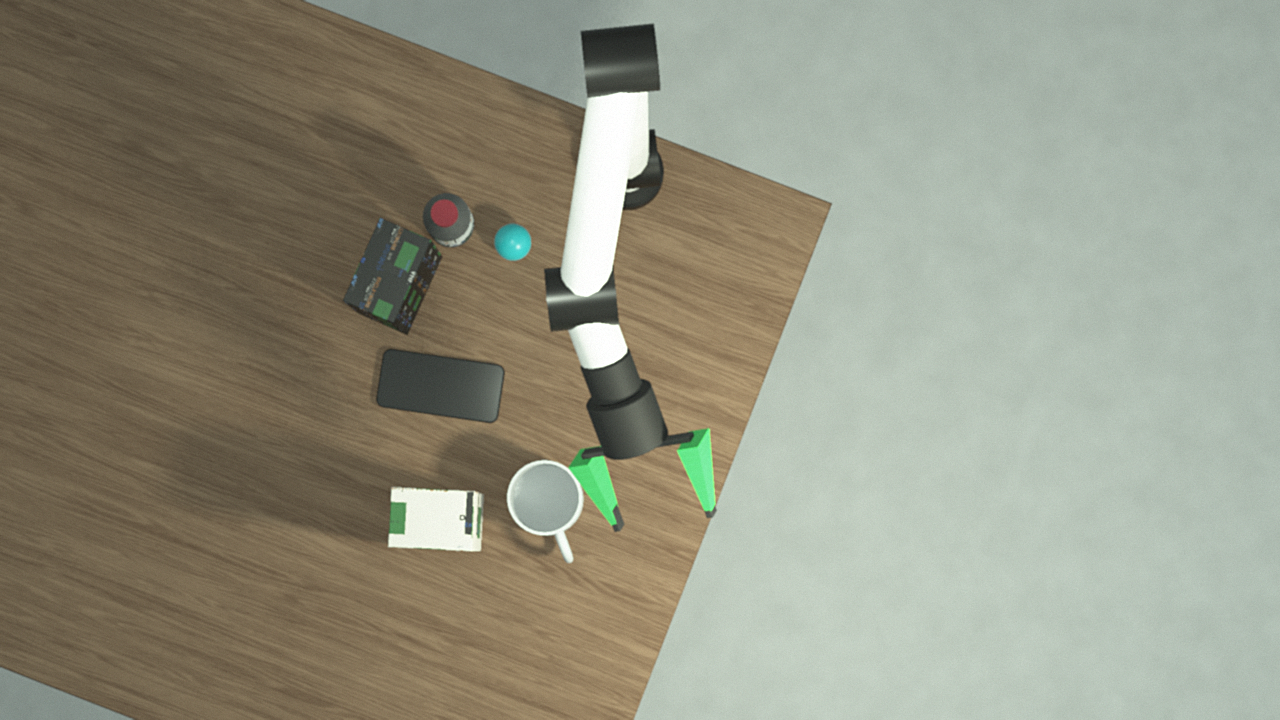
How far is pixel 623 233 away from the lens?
10.511 feet

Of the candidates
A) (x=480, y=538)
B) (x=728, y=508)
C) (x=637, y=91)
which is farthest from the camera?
(x=728, y=508)

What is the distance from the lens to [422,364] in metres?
3.185

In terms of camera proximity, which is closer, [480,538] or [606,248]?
[606,248]

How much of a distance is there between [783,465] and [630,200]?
878 mm

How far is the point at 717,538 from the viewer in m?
3.946

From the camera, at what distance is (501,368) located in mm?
3185

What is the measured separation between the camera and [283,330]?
10.487 ft

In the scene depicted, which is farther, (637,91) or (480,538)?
(480,538)

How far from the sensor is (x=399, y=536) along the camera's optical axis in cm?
300.8

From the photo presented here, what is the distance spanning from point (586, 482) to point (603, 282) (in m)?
0.239

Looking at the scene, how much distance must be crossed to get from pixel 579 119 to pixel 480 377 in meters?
0.324

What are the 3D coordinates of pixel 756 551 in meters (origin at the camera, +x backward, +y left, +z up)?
(-3.945, -0.167, -0.275)

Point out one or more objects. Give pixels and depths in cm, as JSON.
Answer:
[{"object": "box", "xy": [435, 519], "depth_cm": 300.9}, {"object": "phone", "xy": [440, 385], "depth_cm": 318.4}]

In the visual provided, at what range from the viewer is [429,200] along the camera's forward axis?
10.261ft

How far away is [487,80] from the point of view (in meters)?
3.216

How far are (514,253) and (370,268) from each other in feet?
0.686

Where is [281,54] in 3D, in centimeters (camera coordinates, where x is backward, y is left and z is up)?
(-321.8, 42.0, 35.8)
